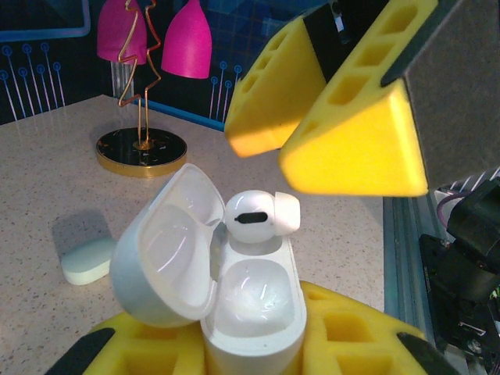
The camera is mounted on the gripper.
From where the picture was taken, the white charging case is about 6.4 cm away.
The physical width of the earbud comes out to 1.3 cm.
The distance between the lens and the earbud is 8.0 cm.
